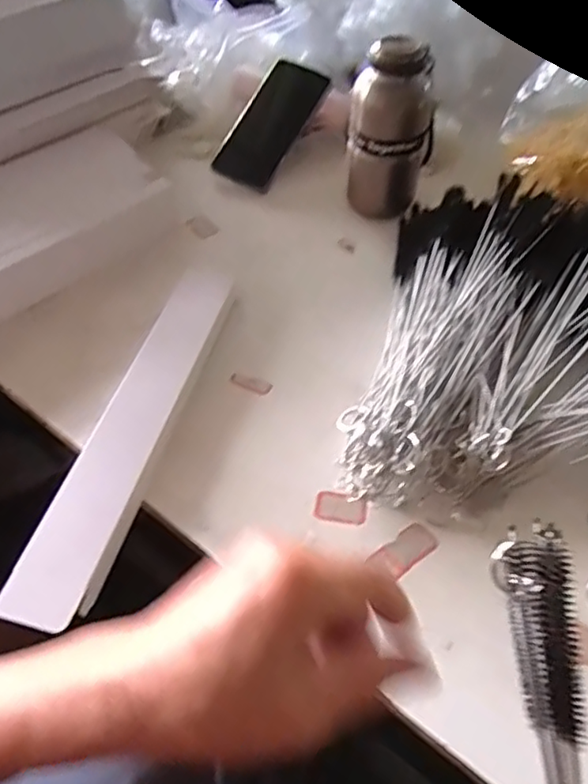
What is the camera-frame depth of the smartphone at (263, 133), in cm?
70.6
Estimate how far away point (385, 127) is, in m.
0.58
